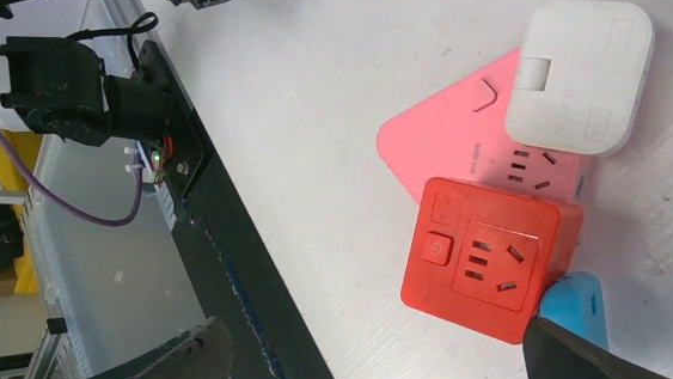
Suppose you stand behind the camera facing the same way. Which shoulder, left or right, is the red cube socket closer to?
right
If the screen darkens row by row starting at the bottom, which of the red cube socket or the white adapter goes dark first?
the red cube socket
Suppose another picture is butted against this photo's right edge. Is the white adapter nearer that shared border than the opposite edge?
yes
